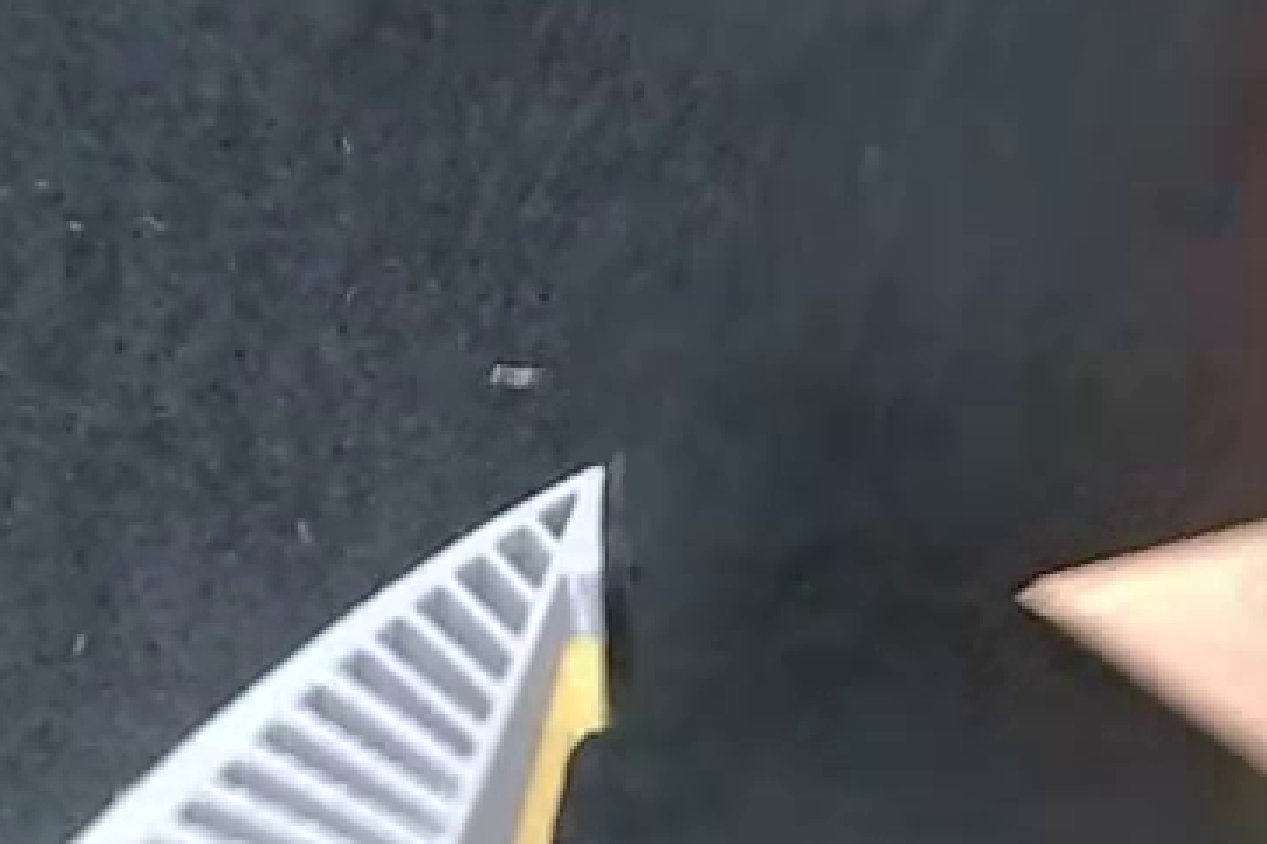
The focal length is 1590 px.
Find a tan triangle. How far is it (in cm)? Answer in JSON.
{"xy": [1195, 618], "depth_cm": 15.5}
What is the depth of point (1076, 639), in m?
0.16
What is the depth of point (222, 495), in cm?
15.2
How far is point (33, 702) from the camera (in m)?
0.15
